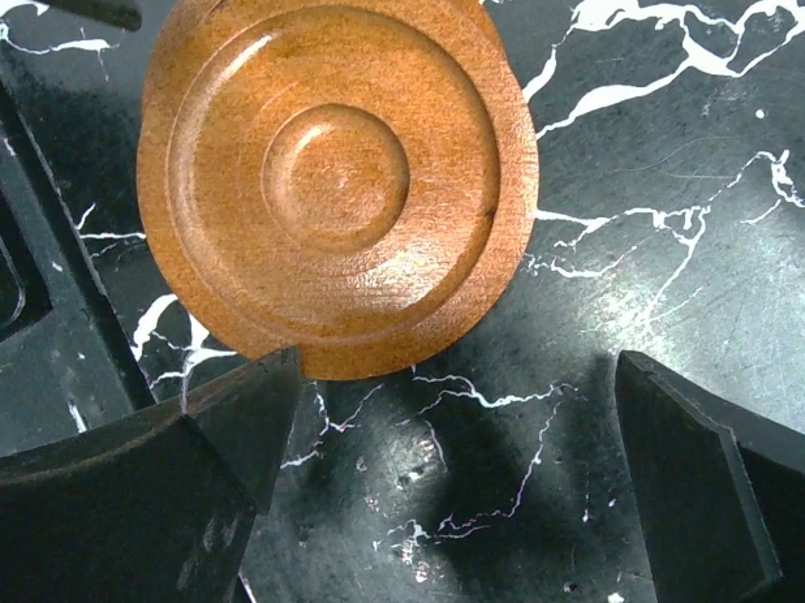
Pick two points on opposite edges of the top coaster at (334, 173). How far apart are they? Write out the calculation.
Physical size ≈ 10.7 cm
Edges: (138, 178), (537, 178)
Apparent size = 537 - 138 = 399 px
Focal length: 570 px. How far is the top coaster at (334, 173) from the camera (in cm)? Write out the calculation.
Distance = focal length * physical size / apparent size = 570 * 10.7 / 399 = 15.3 cm
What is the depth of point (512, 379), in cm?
17.0
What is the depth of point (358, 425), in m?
0.173
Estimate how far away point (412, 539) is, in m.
0.168
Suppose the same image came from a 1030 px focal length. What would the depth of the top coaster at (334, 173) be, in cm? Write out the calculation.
Distance = focal length * physical size / apparent size = 1030 * 10.7 / 399 = 27.6 cm
